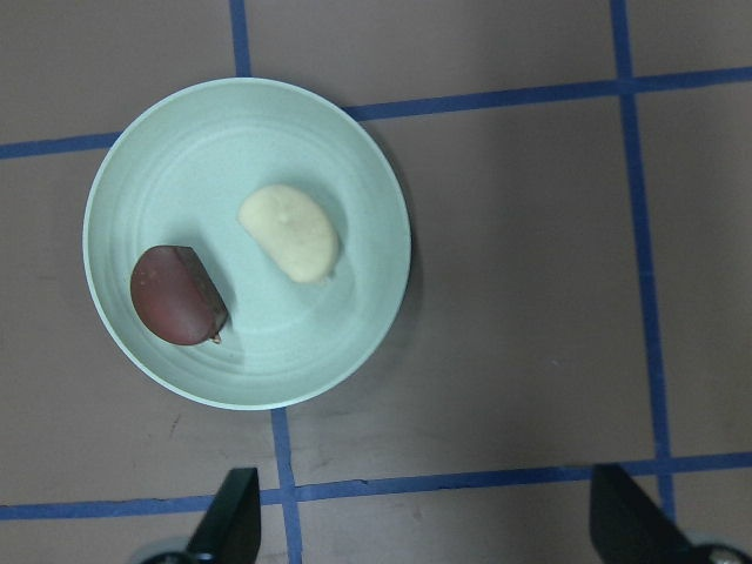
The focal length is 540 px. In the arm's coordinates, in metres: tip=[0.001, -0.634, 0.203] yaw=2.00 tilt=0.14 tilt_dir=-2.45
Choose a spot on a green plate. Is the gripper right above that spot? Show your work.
Green plate: pixel (220, 140)
Spot straight below the gripper: (412, 380)
Gap right in the image: about -0.118 m
Gap up in the image: about 0.154 m
Image right, in the arm's axes = (cos(yaw), sin(yaw)) = (cos(2.00), sin(2.00)) = (-0.416, 0.909)
Image up, in the arm's axes = (-sin(yaw), cos(yaw)) = (-0.909, -0.416)
Move = gap right * image right + gap up * image up = -0.118 * (-0.416, 0.909) + 0.154 * (-0.909, -0.416) = (-0.091, -0.171) m
New position = tip + move = (0.001, -0.634) + (-0.091, -0.171) = (-0.090, -0.805) m
Length of the move = sqrt((-0.091)^2 + (-0.171)^2) = 0.194 m
Lined up (within 0.02 m)? 0.194 >= 0.02, so no
